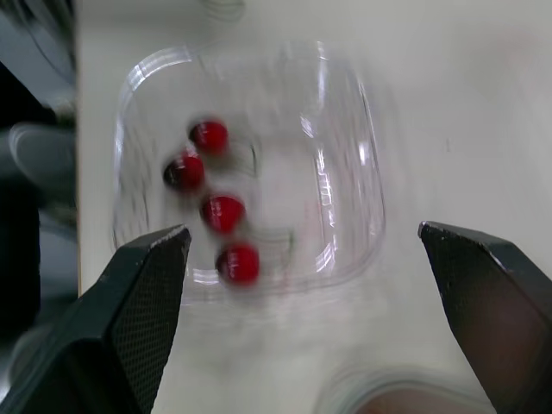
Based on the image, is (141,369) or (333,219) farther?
(333,219)

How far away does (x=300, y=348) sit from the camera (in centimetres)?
22.3

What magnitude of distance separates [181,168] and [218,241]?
0.189 feet

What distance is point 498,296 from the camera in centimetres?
6.7

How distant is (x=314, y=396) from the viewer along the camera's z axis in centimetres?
21.3

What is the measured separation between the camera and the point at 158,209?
25.3 cm

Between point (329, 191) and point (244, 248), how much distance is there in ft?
0.268

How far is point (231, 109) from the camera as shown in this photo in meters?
0.285

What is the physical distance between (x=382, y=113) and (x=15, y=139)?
15.54 inches

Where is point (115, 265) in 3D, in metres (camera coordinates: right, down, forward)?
(-0.033, 0.012, 0.068)

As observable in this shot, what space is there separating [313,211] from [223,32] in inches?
7.48

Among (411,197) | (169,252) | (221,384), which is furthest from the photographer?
(411,197)

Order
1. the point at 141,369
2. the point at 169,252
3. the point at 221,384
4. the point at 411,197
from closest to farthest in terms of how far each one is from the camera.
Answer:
the point at 141,369, the point at 169,252, the point at 221,384, the point at 411,197

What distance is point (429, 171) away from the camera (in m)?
0.273

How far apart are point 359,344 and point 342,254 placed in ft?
0.198

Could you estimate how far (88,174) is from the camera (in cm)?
26.1

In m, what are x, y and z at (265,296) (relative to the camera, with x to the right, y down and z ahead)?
(-0.008, 0.061, 0.232)

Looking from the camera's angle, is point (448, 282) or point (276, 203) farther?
point (276, 203)

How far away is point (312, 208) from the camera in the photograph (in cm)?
25.8

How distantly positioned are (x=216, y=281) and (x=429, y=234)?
16.8cm

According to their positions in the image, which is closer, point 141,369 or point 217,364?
point 141,369

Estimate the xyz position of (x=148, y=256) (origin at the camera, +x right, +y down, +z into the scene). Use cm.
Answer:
(-2.7, 1.1, 7.2)

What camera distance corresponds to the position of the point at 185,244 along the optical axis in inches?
3.95
